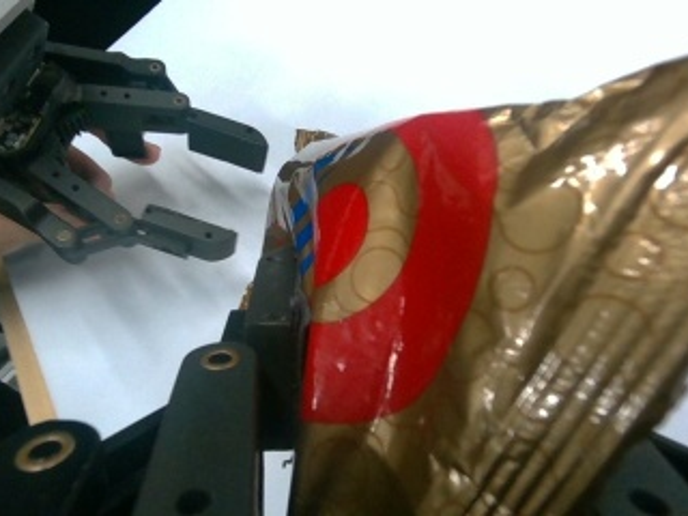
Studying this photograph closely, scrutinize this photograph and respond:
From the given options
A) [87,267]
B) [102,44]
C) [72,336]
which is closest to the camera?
[72,336]

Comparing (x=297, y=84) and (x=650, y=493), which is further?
(x=297, y=84)

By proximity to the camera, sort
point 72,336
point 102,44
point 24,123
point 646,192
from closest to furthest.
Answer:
1. point 646,192
2. point 24,123
3. point 72,336
4. point 102,44

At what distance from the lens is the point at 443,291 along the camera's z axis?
2.47 inches

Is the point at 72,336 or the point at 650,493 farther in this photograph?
the point at 72,336

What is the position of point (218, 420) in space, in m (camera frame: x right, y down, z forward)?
(-0.018, 0.024, 0.067)

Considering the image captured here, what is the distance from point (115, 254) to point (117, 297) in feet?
0.103

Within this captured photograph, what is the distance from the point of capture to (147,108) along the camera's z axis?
0.693 feet

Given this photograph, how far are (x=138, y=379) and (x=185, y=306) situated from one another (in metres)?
0.043

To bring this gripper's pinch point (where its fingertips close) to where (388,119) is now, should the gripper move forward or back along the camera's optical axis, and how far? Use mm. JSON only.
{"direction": "forward", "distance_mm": 136}

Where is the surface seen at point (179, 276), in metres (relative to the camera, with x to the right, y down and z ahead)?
(-0.090, 0.010, 0.249)

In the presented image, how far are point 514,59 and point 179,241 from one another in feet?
0.606

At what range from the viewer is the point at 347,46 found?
0.289m

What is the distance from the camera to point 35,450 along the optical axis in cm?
6.3

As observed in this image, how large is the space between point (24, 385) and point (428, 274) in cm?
28.1

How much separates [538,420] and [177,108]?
0.673ft

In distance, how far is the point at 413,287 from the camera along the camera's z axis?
0.215ft

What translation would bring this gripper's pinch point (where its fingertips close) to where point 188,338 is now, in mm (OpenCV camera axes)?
(-79, 34, 116)

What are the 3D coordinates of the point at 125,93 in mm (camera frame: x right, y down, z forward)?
(-102, -77, 211)

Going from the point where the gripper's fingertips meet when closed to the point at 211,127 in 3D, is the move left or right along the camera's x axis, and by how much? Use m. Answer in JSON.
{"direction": "left", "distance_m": 0.063}

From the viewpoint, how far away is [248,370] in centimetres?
7.9

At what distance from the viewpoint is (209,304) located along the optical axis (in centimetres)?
23.3

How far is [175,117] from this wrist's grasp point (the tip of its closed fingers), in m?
0.150

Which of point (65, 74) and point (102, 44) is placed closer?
point (65, 74)

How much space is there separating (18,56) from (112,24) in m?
0.308

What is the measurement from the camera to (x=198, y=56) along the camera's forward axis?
0.346 metres

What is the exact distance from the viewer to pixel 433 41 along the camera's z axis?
0.264 metres
